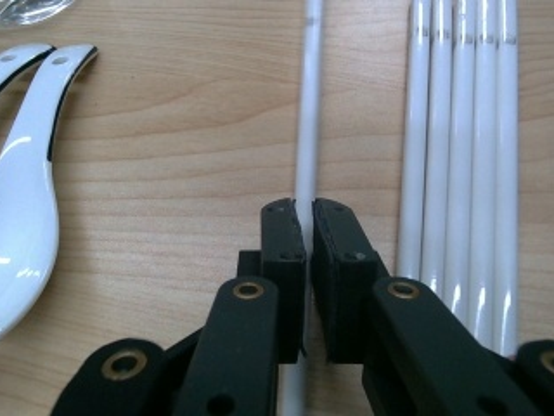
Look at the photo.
**Tell me how far it is between pixel (172, 363) and the lone chopstick seen at (307, 130).**
9.7 centimetres

**What's the camera depth reading for the lone chopstick seen at (307, 130)?**
13.7 centimetres

**Which sits closer to the camera, pixel (411, 326) or pixel (527, 97), in this frame?**
Pixel (411, 326)

**Given pixel (172, 363) and pixel (471, 45), return the one closer to the camera.**
Pixel (172, 363)

**Tell me the distance from the viewpoint to pixel (115, 174).**
13.3 centimetres

**Work out how far pixel (177, 104) is from the camera's viewpoint.**
14.7 centimetres

